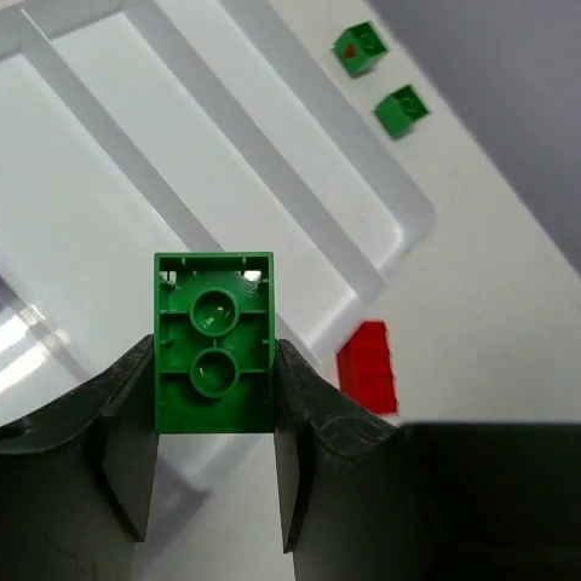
If this photo were placed immediately to the right of another photo, would the white tray seen at (90, 136) be closer to the join than to this photo's outer edge?
Yes.
After rotating the image a quarter turn to the left, would the green brick seen at (402, 108) sit above or below the green lego seen at (216, 344)?
Above.
The white tray seen at (90, 136) lands on which side, left or right, if the image is flipped top-to-bottom?
Left.
Moving the center of a region of interest from the green lego seen at (216, 344) over to the green brick seen at (402, 108), is the horizontal move to the right or left?
Right.
If y coordinates were measured upward from the bottom edge of the photo, which of the green brick seen at (402, 108) or the green lego seen at (216, 344) would have the larger y?
The green brick.
Rebuilding this photo as paper cutout layers, should the green brick seen at (402, 108) be placed in front of the green lego seen at (216, 344)?
No.
